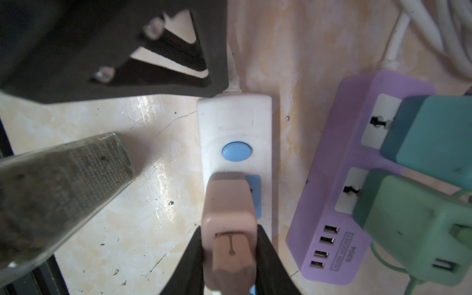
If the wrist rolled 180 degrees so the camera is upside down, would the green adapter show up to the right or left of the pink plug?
left

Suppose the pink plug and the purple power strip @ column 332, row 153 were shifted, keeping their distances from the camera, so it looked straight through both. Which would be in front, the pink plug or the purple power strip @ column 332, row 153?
the pink plug

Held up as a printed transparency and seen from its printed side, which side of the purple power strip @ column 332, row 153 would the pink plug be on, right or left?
left

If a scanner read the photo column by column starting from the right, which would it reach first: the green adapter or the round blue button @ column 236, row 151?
the green adapter

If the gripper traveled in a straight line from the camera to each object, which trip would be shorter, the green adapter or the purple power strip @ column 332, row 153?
the green adapter

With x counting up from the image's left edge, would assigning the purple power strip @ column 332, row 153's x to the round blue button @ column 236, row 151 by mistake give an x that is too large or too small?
too large

